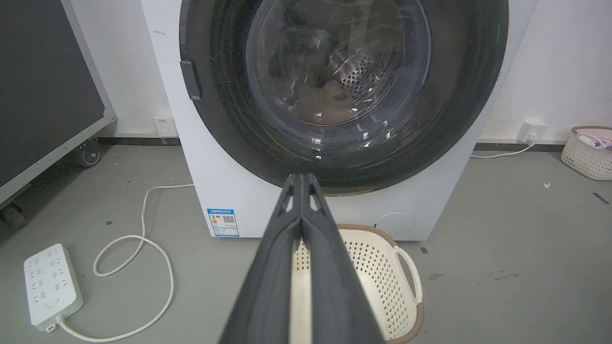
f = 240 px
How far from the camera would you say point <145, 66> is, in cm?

about 92.7 cm

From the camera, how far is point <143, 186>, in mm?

about 886 mm

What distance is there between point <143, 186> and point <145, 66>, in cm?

about 48.6 cm

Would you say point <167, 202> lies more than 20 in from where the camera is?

yep

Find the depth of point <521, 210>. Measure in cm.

about 78.7 cm

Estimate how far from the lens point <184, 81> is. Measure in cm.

about 40.2 cm

